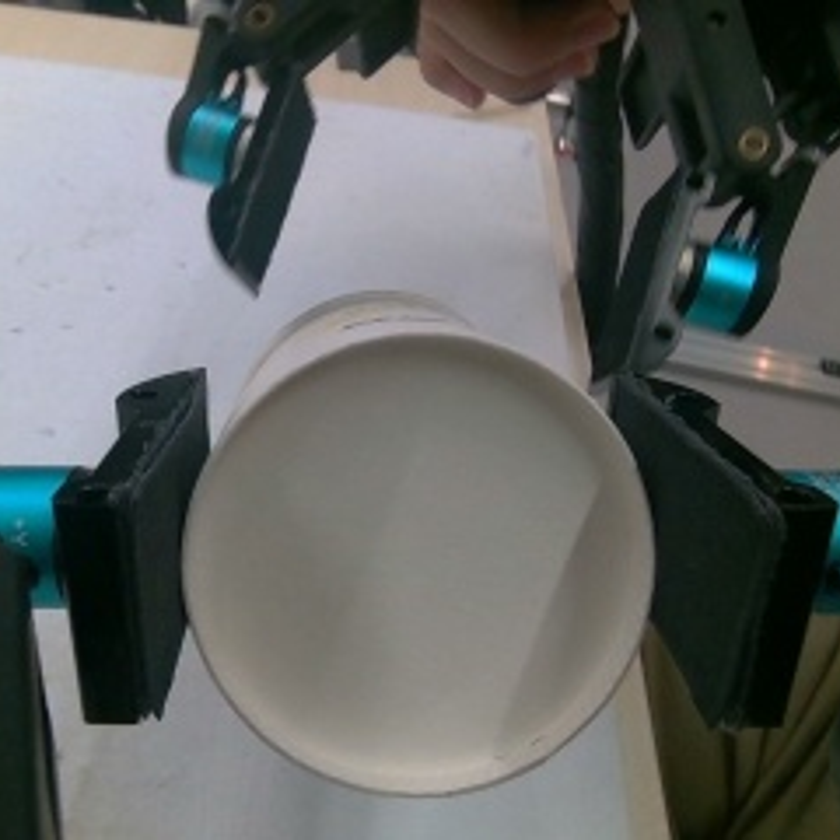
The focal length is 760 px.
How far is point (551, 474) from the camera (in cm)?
8.4
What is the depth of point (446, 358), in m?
0.083
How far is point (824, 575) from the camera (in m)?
0.076
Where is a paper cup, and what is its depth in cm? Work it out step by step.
Position in the image: (418, 544)
Opposite edges: (215, 450), (621, 671)
Size in pixels = √((621 − 215)² + (671 − 450)²) = 462 px
True size ≈ 5.2 cm
Depth = focal length × true size ÷ size in pixels = 760 × 5.2 ÷ 462 = 8.6 cm
